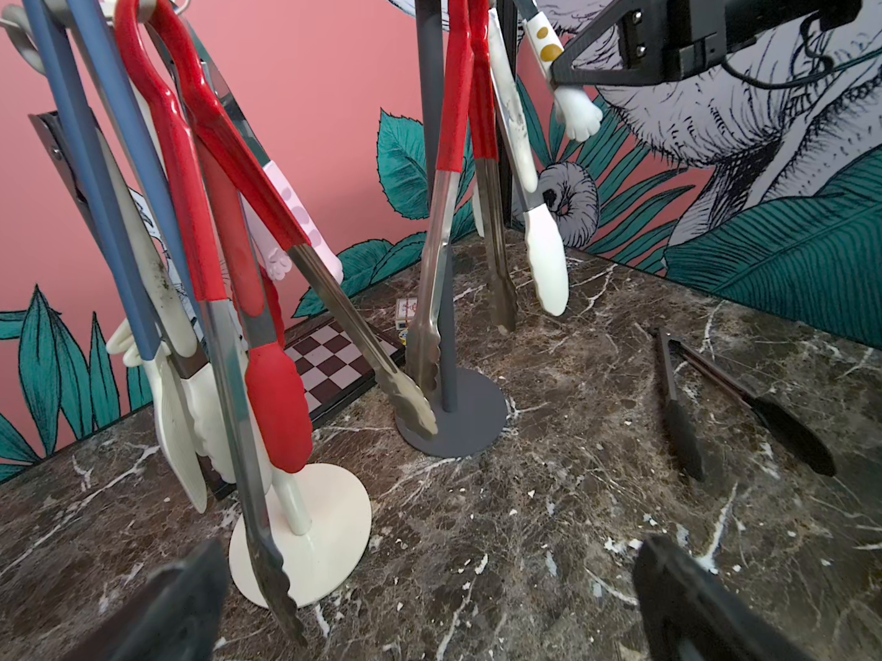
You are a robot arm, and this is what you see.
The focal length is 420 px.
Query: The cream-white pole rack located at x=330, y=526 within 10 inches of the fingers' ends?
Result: no
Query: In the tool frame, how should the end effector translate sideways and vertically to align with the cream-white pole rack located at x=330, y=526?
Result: 3.7 inches to the left, 10.8 inches down
